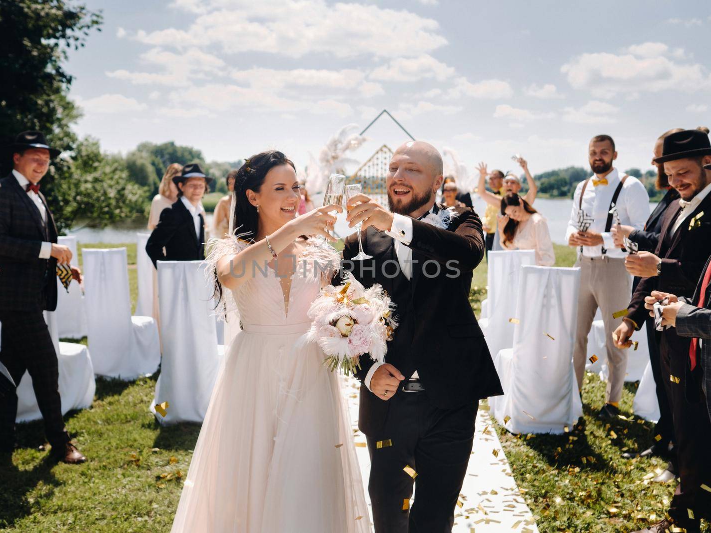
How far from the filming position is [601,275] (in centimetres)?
542

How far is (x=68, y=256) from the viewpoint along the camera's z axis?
446cm

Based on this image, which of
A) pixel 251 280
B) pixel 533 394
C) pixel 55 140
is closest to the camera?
pixel 251 280

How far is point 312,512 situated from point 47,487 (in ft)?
8.55

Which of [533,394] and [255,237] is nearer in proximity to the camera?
[255,237]

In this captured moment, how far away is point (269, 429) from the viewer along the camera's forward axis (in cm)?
268

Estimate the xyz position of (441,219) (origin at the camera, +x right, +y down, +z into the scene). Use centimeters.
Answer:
(41, -22, 252)

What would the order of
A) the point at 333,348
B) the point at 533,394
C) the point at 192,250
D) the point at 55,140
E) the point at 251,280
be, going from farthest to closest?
1. the point at 55,140
2. the point at 192,250
3. the point at 533,394
4. the point at 251,280
5. the point at 333,348

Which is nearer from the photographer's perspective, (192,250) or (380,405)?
(380,405)

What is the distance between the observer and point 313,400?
2.67 meters

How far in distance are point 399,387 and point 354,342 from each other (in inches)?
14.7

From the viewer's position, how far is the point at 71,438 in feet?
15.7

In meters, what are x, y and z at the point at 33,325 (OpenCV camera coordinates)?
(-2.70, 0.49, 4.39)

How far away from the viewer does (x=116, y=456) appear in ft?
14.6

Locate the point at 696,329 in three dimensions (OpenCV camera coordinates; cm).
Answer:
(170, 32, 269)

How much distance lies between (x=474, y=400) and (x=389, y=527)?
713mm

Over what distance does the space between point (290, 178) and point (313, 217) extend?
61 centimetres

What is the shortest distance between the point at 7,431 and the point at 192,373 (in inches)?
62.4

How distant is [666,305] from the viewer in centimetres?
293

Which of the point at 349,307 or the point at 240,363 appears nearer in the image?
the point at 349,307

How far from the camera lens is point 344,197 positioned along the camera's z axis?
224cm

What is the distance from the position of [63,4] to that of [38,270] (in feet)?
64.3

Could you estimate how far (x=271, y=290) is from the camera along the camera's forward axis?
9.14 feet
